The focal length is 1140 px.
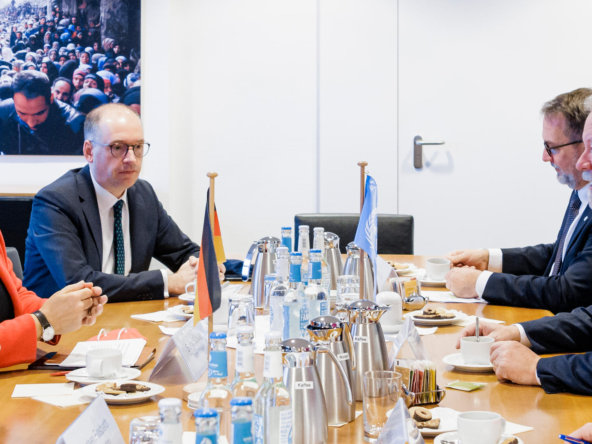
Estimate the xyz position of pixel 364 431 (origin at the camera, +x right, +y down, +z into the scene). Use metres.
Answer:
(0.13, 0.40, 2.15)

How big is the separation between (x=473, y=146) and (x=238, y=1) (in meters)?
1.61

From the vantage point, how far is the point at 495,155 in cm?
669

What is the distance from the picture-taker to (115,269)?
468 cm

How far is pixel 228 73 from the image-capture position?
6.71 m

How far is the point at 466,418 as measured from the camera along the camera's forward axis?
6.73 ft

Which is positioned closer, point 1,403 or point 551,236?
point 1,403

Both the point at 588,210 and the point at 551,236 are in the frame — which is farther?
the point at 551,236

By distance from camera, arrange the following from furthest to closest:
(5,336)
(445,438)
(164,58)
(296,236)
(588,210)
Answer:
(164,58) → (296,236) → (588,210) → (5,336) → (445,438)

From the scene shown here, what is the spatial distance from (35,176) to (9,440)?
4.60m

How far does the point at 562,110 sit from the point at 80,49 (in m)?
3.25

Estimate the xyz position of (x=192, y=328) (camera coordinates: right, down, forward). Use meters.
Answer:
(-0.24, 0.25, 2.68)

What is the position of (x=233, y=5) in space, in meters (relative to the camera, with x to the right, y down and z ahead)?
(-0.37, -1.26, 6.68)

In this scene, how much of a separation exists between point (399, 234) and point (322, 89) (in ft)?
4.55

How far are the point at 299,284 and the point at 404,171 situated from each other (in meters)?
3.66

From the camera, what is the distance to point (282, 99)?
6718 millimetres

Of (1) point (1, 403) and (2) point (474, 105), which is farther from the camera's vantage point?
(2) point (474, 105)

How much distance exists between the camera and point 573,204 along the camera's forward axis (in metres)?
4.44

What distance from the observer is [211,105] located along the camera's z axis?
6.73 meters

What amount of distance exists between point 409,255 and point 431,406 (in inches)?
116

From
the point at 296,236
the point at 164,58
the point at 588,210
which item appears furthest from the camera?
the point at 164,58

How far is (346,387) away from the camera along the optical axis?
2198 mm

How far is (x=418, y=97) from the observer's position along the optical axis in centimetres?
670
